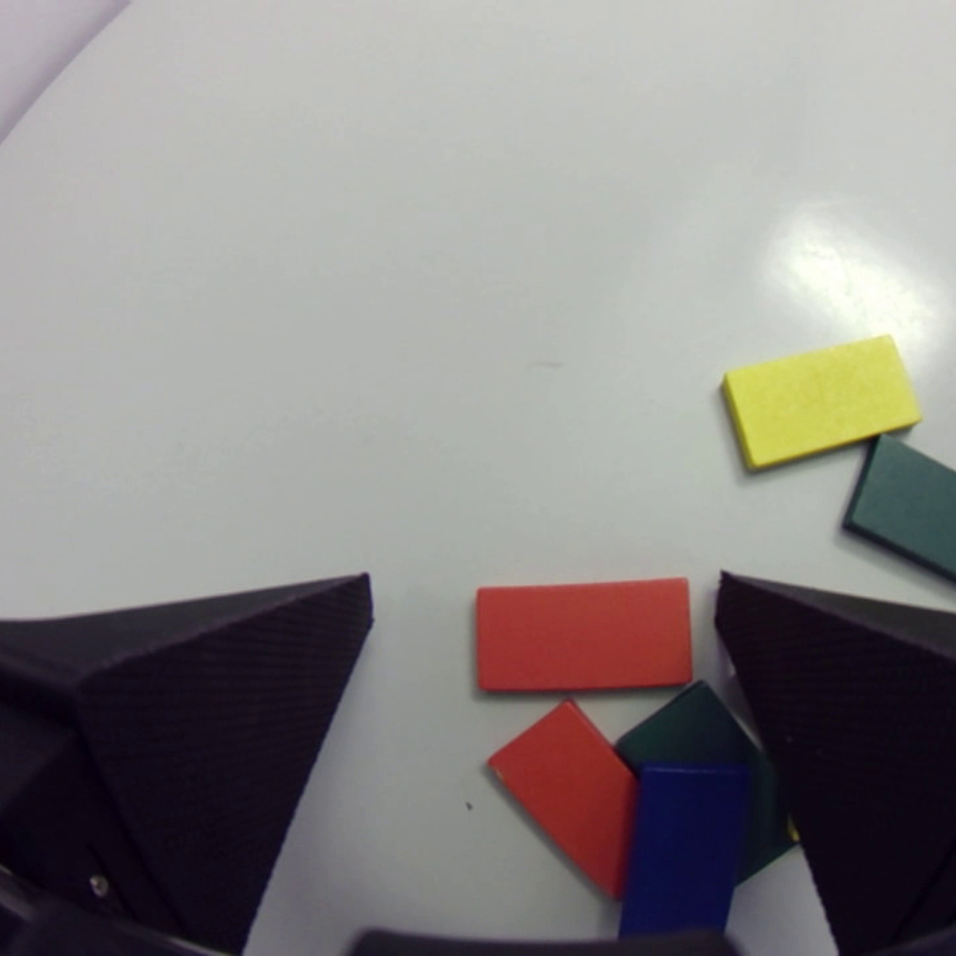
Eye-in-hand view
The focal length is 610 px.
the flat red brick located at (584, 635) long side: 0.042 metres
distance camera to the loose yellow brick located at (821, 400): 0.116 metres
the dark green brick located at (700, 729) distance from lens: 0.104 metres
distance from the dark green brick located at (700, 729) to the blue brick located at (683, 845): 0.024 metres
